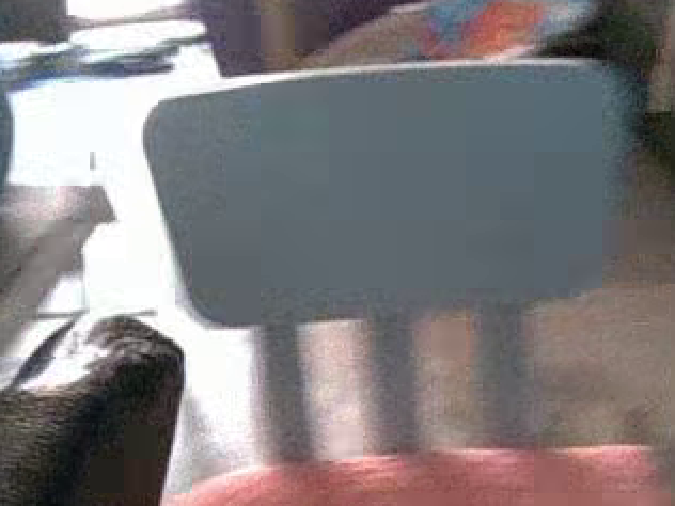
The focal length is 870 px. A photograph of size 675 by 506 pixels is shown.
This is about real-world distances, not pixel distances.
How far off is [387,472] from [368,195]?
21.2 cm

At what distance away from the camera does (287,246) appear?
2.104ft

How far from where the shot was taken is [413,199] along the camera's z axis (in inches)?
24.88

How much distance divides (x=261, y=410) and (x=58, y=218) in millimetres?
398

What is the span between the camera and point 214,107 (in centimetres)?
61.6

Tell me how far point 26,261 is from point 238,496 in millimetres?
381

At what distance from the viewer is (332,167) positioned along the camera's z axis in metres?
0.625

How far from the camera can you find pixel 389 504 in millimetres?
629

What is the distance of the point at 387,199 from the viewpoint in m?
0.632

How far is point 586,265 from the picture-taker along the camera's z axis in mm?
649

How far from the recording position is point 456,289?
0.655m

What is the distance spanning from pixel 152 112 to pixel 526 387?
35.3cm

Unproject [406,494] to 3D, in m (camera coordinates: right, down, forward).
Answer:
(0.052, 0.179, 0.637)

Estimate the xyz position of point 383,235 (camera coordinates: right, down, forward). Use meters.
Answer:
(0.034, -0.012, 0.640)

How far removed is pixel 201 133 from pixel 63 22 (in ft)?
1.412

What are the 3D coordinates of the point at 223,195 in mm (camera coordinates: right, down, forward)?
(-80, -40, 630)

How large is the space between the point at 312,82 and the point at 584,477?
355 mm

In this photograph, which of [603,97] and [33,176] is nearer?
[603,97]

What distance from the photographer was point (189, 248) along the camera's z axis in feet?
2.102
